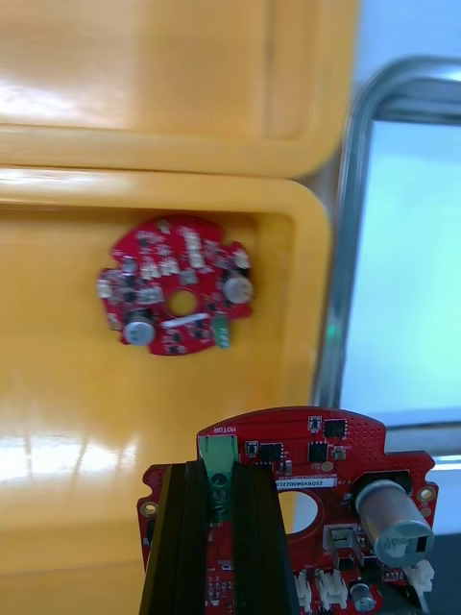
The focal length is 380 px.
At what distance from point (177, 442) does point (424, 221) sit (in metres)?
0.227

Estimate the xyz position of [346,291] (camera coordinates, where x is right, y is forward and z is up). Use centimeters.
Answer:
(8.4, 25.4, 0.4)

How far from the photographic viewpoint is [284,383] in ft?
0.631

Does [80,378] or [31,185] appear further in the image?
[80,378]

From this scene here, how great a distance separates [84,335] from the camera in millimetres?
238

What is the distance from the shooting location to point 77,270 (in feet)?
0.743

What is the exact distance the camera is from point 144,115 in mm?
210

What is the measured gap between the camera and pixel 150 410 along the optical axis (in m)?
0.259

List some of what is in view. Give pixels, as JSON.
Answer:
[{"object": "board", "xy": [316, 480]}]

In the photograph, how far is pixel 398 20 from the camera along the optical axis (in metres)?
0.216

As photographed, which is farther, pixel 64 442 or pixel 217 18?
pixel 64 442

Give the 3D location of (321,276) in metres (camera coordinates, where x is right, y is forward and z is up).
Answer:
(0.048, 0.180, 0.010)

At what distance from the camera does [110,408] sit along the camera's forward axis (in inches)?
10.01

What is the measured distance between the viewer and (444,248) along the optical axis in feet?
0.836

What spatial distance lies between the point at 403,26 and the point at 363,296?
16.2cm

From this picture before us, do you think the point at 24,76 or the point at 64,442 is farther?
the point at 64,442

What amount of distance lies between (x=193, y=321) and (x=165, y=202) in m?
0.096

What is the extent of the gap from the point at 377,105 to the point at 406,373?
0.184 meters
